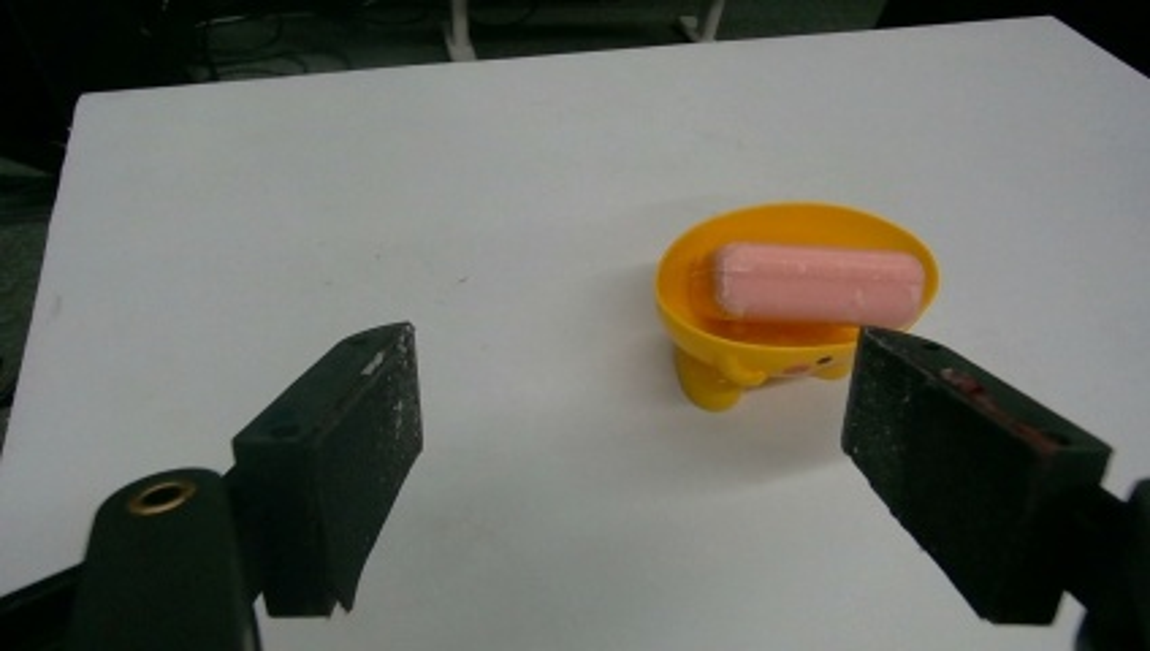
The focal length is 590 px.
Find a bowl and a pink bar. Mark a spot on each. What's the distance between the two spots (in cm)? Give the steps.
Bowl: at (706, 337), depth ≈ 21.1 cm
Pink bar: at (817, 280), depth ≈ 20.9 cm
Difference in the image plane ≈ 4.4 cm
Depth difference = 21.1 - 20.9 = 0.2 cm
Total distance = √(difference in the image plane² + depth difference²) = √(4.4² + 0.2²) = 4.4 cm
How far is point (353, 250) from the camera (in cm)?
29.0
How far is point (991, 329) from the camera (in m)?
0.306
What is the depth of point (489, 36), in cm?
165.3
